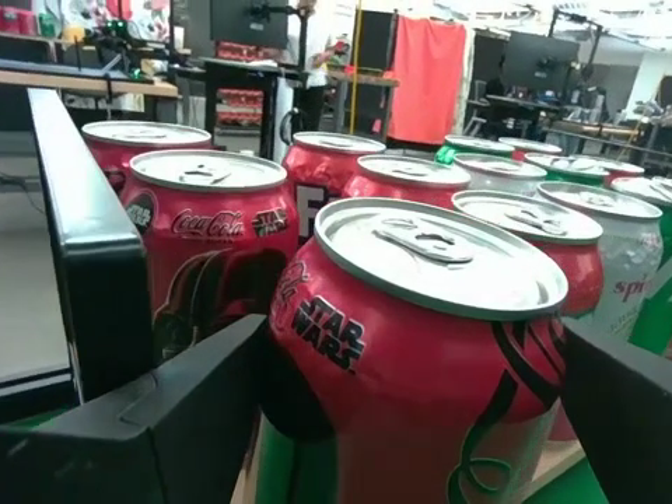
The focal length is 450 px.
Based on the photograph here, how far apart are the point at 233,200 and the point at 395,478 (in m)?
0.099

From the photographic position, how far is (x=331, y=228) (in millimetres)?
93

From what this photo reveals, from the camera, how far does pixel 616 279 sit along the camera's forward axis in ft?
0.579

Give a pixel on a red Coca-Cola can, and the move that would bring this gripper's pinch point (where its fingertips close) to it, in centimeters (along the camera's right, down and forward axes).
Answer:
(422,349), offset (-0.4, -0.4, -3.6)

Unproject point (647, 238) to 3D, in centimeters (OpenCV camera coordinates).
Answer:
(12.9, -0.6, 17.7)

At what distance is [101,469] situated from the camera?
5.0 cm

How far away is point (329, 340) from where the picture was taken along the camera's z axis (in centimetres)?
7.8

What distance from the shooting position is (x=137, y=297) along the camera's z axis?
6.8cm

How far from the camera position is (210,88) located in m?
3.062

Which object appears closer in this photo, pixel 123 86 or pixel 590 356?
pixel 590 356

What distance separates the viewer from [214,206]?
144 millimetres

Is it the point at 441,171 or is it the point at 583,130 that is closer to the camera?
the point at 441,171

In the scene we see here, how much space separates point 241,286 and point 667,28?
578.7 cm

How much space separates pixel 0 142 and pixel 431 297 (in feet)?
9.334

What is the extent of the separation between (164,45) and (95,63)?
1.362ft

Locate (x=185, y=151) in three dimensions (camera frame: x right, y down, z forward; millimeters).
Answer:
(-59, -39, 183)

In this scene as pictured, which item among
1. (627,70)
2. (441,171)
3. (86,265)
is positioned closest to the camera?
(86,265)

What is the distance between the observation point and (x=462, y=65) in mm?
5271
